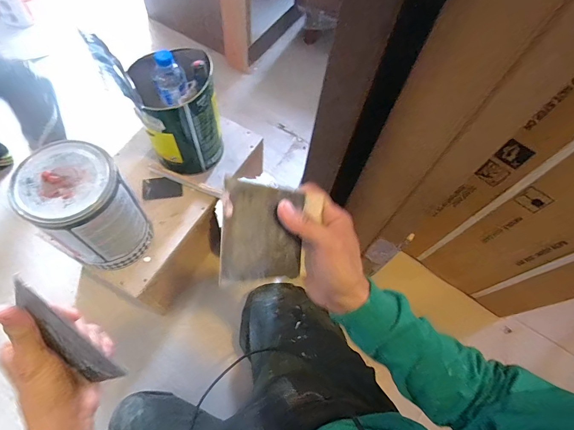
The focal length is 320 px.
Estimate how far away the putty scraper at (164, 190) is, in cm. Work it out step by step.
Edges: (142, 190), (182, 186)
Actual span ≈ 9.3 cm
Span in pixels = sqrt((182 - 142)^2 + (190 - 186)^2) = 40 px
Distance = focal length * actual span / span in pixels = 320 * 9.3 / 40 = 74.4 cm
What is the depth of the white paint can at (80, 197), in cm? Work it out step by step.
Edges: (26, 158), (143, 255)
Actual span ≈ 28.3 cm
Span in pixels = sqrt((143 - 26)^2 + (255 - 158)^2) = 152 px
Distance = focal length * actual span / span in pixels = 320 * 28.3 / 152 = 59.6 cm
